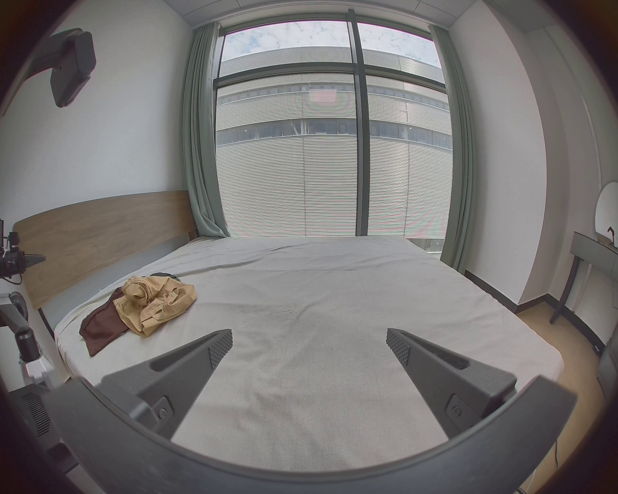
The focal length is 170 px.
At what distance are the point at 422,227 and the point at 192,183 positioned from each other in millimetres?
2177

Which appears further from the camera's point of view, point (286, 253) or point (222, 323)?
point (286, 253)

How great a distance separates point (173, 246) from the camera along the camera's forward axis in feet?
3.81

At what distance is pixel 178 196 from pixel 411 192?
6.903 ft

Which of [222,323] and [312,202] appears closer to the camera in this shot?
[222,323]

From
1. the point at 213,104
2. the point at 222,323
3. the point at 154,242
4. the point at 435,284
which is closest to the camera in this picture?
the point at 222,323

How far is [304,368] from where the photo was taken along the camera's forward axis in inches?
12.70

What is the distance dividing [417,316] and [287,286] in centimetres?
48.6

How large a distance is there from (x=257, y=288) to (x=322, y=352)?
1.268 ft

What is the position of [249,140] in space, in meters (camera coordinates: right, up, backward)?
(-0.540, 0.971, -1.316)

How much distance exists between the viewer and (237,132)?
4.234ft

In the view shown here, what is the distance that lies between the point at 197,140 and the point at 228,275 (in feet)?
4.32

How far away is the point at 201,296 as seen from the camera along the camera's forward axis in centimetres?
58.2

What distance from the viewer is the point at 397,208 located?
138.7cm

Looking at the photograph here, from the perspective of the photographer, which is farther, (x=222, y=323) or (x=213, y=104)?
(x=213, y=104)

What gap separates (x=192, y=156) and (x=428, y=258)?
2008 mm

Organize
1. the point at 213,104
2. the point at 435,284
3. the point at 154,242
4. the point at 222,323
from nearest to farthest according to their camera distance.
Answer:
the point at 222,323 < the point at 435,284 < the point at 154,242 < the point at 213,104

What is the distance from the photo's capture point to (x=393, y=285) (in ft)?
2.07

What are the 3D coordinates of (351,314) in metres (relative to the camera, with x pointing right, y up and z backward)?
(0.134, -0.210, -0.490)

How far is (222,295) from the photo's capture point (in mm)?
601

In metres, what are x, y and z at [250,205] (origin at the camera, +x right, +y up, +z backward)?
(-0.545, 0.381, -1.481)

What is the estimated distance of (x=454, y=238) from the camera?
1271mm

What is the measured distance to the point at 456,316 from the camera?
40.6 centimetres
